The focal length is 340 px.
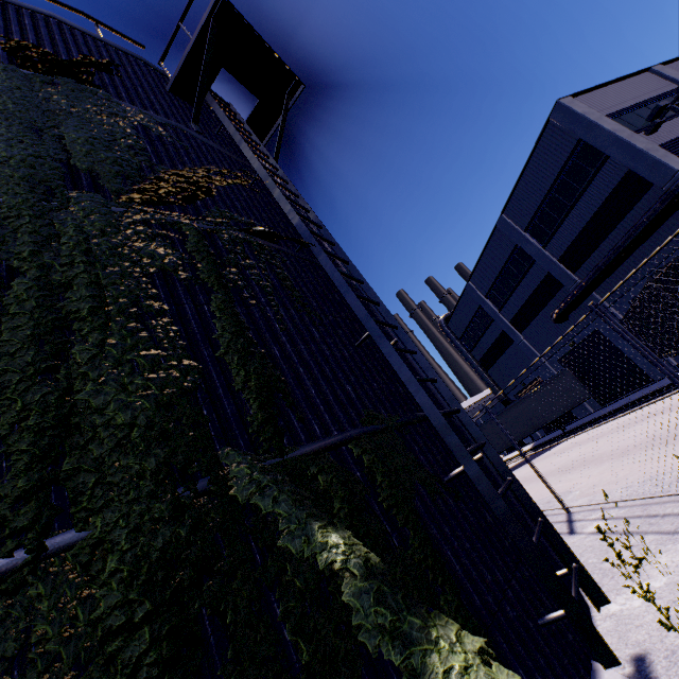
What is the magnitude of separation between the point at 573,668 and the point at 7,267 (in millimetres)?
5909

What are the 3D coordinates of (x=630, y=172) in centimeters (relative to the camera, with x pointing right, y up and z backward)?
(1537, 882, -1792)

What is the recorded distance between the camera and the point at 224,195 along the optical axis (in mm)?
5234

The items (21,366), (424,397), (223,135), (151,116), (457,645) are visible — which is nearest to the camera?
(457,645)

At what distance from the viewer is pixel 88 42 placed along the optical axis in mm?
6426

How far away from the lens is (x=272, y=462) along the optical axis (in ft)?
8.48

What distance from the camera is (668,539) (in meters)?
4.76

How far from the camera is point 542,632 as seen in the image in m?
3.10

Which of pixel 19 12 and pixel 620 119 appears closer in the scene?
pixel 19 12

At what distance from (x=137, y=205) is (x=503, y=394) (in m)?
37.1

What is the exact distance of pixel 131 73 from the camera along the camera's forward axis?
257 inches

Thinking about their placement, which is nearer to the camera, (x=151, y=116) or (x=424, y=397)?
(x=424, y=397)

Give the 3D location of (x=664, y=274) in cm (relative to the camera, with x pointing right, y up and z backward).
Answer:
(899, 180, -939)

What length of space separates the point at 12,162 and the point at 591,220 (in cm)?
2604

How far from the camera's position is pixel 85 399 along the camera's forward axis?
2188 millimetres

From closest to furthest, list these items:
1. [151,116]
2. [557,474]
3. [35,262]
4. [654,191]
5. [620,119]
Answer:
1. [35,262]
2. [151,116]
3. [557,474]
4. [654,191]
5. [620,119]

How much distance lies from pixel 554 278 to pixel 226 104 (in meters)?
24.6

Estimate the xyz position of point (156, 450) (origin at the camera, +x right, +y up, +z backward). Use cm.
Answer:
(-114, -69, -212)

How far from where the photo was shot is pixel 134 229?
11.3 feet

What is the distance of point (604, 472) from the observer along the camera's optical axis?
1020cm

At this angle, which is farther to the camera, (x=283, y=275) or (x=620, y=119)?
(x=620, y=119)

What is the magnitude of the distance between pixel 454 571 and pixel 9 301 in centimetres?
410

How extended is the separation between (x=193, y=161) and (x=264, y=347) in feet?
12.6
